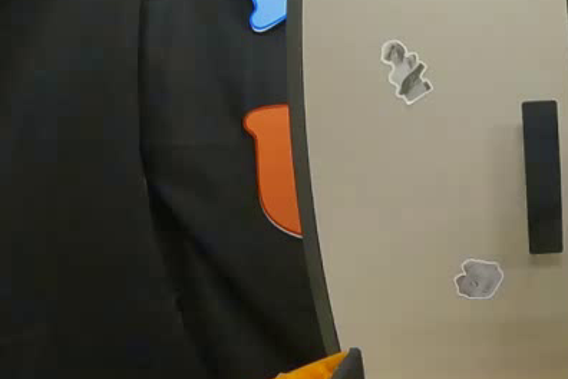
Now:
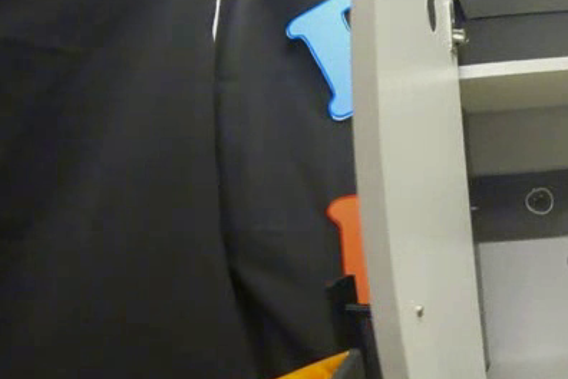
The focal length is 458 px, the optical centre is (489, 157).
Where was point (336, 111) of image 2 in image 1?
[257, 23]
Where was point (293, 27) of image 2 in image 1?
out of view
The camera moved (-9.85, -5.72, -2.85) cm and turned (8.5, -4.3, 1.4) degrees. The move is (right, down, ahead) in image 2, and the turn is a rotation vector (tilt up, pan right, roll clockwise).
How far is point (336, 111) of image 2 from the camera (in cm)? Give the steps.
Match in image 1: (257, 23)
Lens distortion: too large to triangulate
Depth ≈ 96.3 cm
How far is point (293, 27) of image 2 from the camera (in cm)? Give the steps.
Match in image 1: out of view, so can't triangulate
Depth ≈ 96.5 cm
